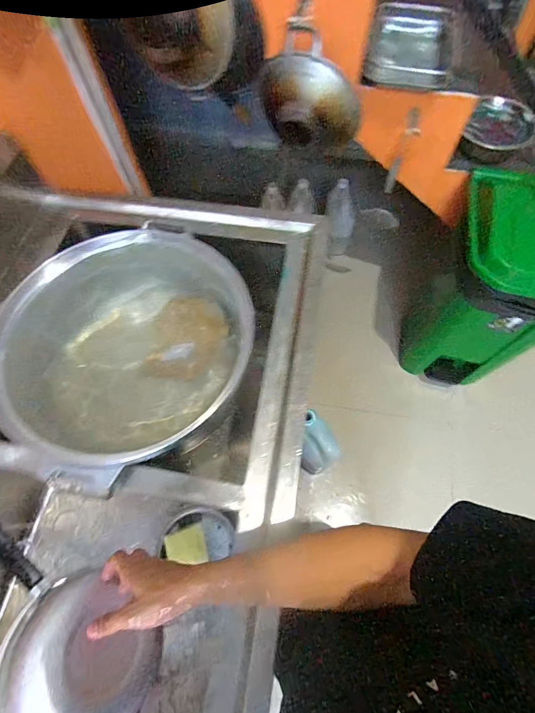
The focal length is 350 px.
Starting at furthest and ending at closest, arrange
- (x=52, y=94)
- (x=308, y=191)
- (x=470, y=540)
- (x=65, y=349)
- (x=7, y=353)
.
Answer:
(x=308, y=191)
(x=52, y=94)
(x=65, y=349)
(x=7, y=353)
(x=470, y=540)

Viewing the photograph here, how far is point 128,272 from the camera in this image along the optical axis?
28.57 inches

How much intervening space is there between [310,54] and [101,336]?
2.558 ft

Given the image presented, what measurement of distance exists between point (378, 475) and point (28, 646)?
1.601 meters

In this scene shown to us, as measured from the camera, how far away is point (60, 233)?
0.748 meters

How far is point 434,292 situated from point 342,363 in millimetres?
596

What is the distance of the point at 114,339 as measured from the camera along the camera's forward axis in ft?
2.457

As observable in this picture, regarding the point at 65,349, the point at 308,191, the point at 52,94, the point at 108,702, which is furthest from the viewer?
the point at 308,191

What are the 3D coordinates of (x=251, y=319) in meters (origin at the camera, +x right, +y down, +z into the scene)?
(-0.030, -0.069, 0.642)

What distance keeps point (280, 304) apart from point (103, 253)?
14.43 inches

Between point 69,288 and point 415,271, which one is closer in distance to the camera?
point 69,288

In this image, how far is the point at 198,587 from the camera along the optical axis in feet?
1.239

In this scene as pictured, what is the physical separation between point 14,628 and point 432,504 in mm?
1472

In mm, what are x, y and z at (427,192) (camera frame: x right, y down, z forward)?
(504, -516, 1103)

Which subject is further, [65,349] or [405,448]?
[405,448]

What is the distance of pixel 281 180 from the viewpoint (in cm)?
148.6

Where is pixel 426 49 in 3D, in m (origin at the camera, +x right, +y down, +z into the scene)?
(0.398, -0.769, 0.875)

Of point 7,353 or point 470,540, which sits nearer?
point 470,540

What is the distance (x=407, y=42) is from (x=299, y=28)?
1.004 ft

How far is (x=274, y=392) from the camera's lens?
2.000ft

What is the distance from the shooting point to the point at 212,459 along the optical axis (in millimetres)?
868

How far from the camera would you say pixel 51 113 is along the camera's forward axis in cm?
86.8

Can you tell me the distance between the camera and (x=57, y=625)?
40.1 cm
